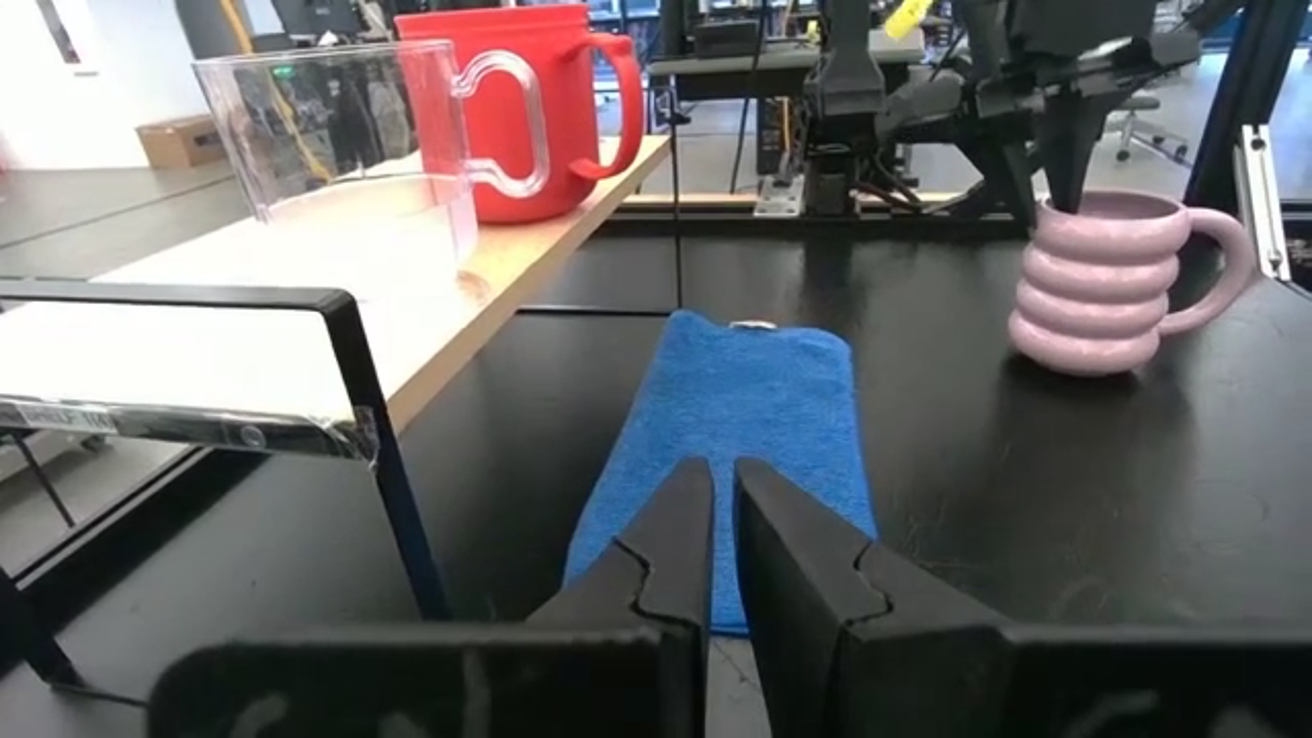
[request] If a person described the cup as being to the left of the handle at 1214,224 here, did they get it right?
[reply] yes
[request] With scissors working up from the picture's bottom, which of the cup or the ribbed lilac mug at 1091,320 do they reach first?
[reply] the ribbed lilac mug
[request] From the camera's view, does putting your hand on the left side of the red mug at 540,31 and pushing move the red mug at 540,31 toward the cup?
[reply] no
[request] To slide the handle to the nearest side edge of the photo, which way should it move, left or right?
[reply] right
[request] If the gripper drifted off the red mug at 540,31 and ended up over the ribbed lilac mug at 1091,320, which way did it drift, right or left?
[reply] right
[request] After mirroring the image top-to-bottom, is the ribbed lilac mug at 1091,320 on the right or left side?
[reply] right
